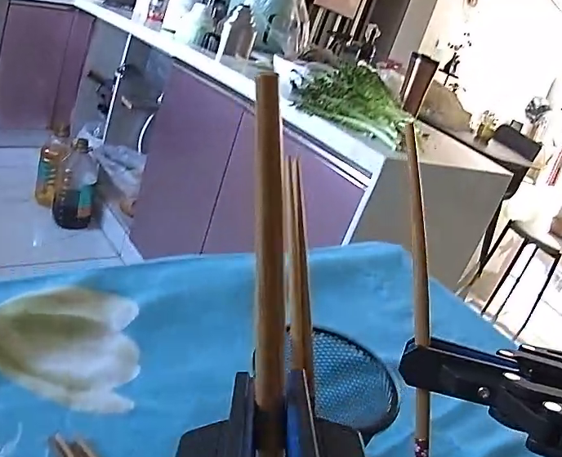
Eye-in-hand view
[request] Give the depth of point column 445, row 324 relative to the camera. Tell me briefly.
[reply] Close to 0.58 meters.
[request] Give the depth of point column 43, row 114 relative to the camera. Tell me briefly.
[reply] Close to 2.33 meters.
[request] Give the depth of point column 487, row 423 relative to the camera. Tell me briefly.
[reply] Close to 0.43 meters.
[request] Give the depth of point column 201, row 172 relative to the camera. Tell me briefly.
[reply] Close to 1.36 meters.
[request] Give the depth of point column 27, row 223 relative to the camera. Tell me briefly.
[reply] Close to 1.79 meters.
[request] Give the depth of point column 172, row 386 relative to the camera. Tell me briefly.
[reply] Close to 0.36 meters.
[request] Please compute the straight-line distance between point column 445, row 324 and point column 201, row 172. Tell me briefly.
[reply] About 0.93 meters, straight-line.
